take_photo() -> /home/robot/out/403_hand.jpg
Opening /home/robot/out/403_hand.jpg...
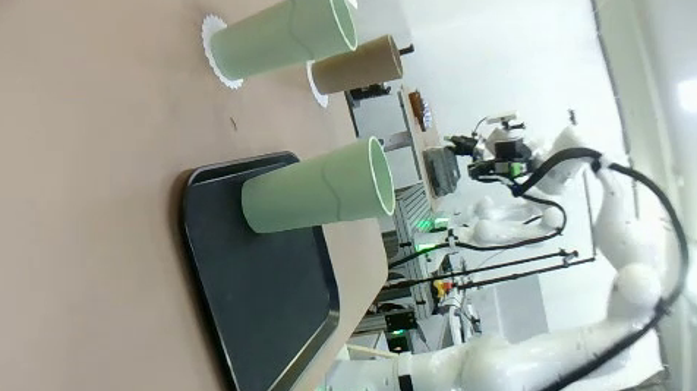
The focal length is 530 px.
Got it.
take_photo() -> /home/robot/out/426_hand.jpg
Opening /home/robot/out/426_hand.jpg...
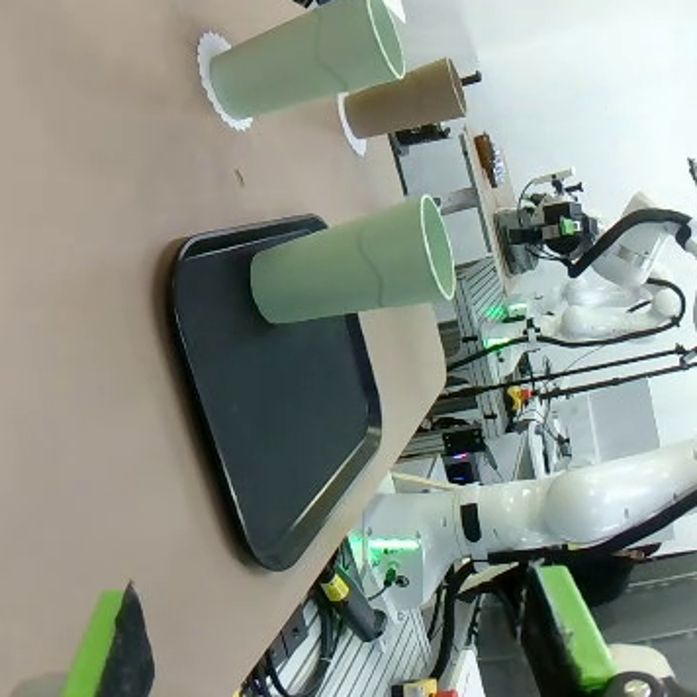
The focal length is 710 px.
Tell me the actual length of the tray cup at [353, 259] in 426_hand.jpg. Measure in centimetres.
17.0 cm.
